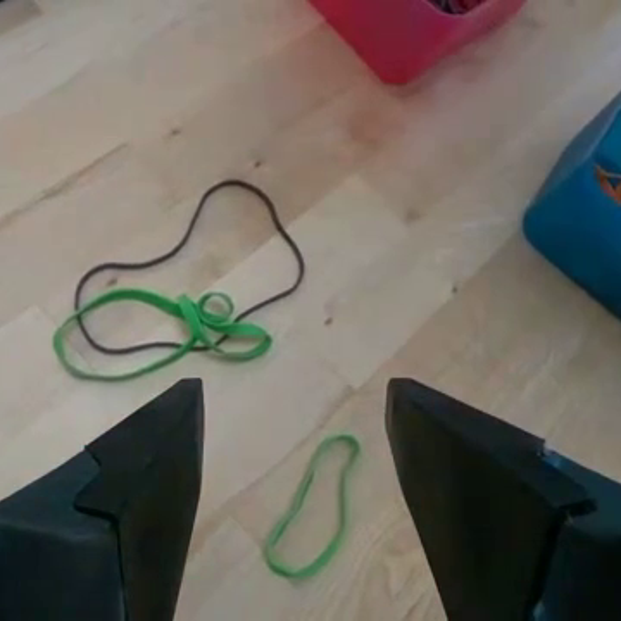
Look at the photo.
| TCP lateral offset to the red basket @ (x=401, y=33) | 8 centimetres right |
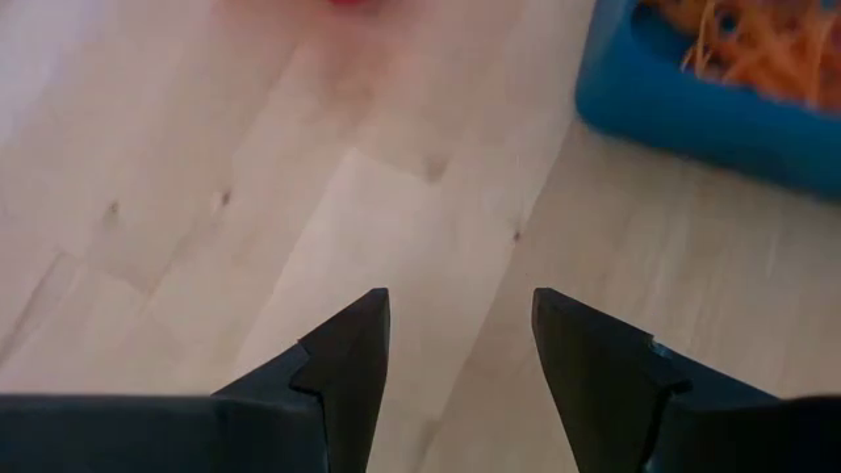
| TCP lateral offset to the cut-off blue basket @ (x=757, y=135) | 13 centimetres right |
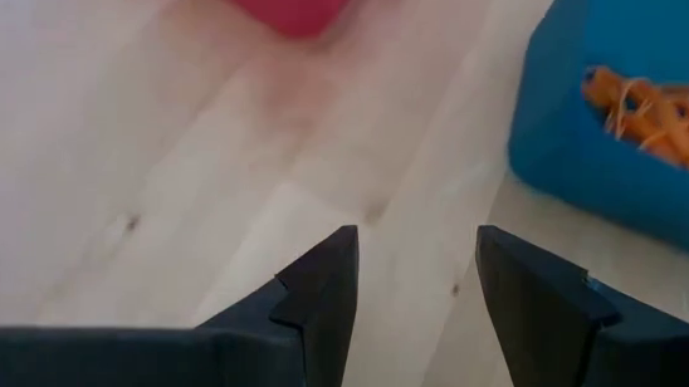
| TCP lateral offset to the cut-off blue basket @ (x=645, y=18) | 14 centimetres right |
